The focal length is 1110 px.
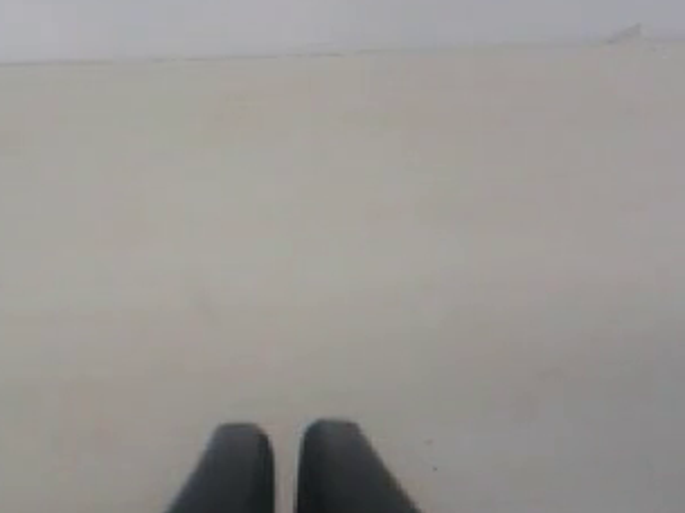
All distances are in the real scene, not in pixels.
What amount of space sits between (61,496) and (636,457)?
203 mm

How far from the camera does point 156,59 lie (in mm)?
681

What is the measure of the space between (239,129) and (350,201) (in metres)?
0.095

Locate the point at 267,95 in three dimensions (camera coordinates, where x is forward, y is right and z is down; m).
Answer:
(0.649, -0.044, -0.095)

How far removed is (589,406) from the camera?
42.8cm

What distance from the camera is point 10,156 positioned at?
568mm

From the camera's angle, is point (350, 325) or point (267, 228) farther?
point (267, 228)

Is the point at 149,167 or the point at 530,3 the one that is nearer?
the point at 149,167

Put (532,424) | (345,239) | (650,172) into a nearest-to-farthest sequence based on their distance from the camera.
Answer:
1. (532,424)
2. (345,239)
3. (650,172)

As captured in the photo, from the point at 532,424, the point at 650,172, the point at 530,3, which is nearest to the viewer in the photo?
the point at 532,424

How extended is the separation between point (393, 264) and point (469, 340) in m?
0.062

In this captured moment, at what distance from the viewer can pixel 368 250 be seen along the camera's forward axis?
0.512 metres

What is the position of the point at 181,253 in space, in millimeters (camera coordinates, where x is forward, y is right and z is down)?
(500, -73, -2)

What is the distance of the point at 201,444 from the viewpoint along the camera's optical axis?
0.395 meters

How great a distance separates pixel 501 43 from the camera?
72.8cm

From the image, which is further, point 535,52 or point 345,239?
point 535,52

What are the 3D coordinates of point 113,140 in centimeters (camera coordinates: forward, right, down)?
(58.9, -12.3, -6.2)

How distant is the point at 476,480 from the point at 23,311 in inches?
7.81

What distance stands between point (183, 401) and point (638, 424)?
0.171m

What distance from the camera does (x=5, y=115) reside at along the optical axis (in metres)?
0.608

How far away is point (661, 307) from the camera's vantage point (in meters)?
0.488

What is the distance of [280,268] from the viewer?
1.621 feet

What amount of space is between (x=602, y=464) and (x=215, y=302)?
0.560 feet
